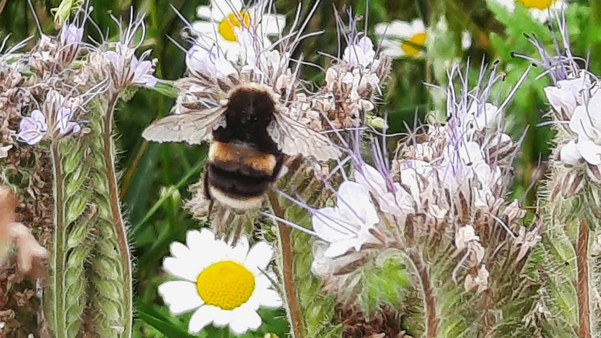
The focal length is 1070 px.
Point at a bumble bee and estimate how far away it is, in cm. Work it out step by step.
Position in the image: (243, 144)
Endpoints: (142, 134), (339, 151)
Size in the image = sqrt((339 - 142)^2 + (151 - 134)^2) = 198 px
Real size ≈ 2.7 cm
Depth = focal length * real size / size in the image = 1070 * 2.7 / 198 = 14.6 cm
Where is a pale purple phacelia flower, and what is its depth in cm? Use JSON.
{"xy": [347, 220], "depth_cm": 13.5}
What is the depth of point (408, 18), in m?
0.189
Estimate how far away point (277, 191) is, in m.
0.146
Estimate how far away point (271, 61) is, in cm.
15.1
